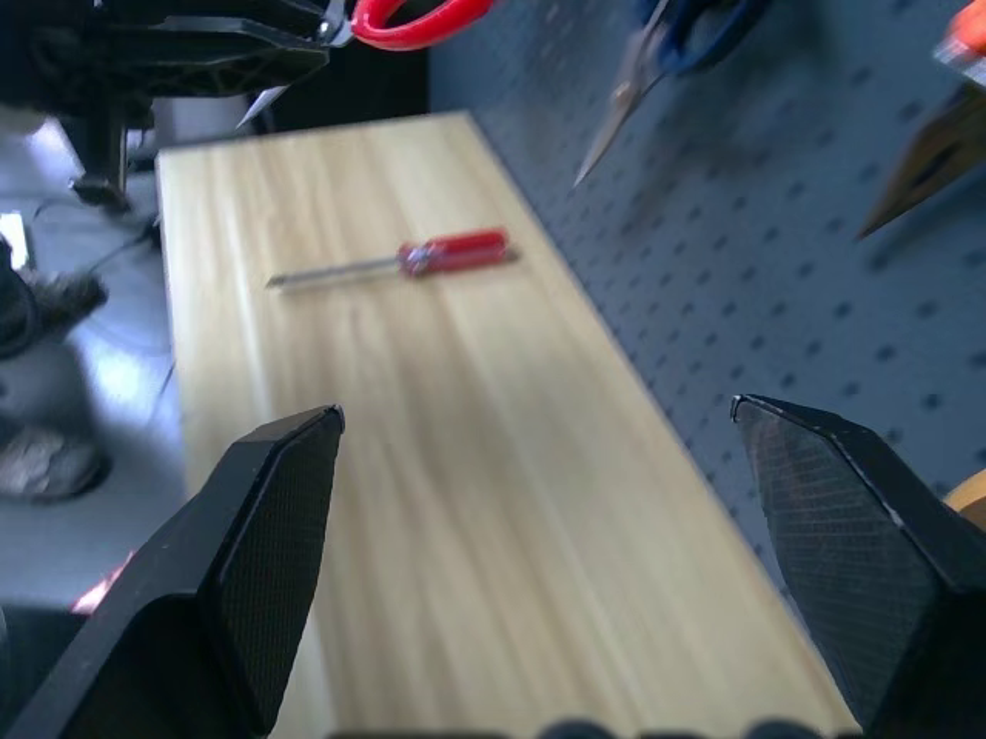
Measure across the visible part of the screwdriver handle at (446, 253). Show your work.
Physical size: about 8.4 cm
Edges: (398, 261), (507, 244)
Size in pixels = sqrt((507 - 398)^2 + (261 - 244)^2) = 110 px
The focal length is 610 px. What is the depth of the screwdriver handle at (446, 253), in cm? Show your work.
Distance = focal length * physical size / size in pixels = 610 * 8.4 / 110 = 46.6 cm
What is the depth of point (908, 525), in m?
0.06
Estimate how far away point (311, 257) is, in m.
0.46
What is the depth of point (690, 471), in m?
0.37
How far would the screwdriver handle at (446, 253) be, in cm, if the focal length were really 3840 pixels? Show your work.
Distance = focal length * physical size / size in pixels = 3840 * 8.4 / 110 = 293.2 cm
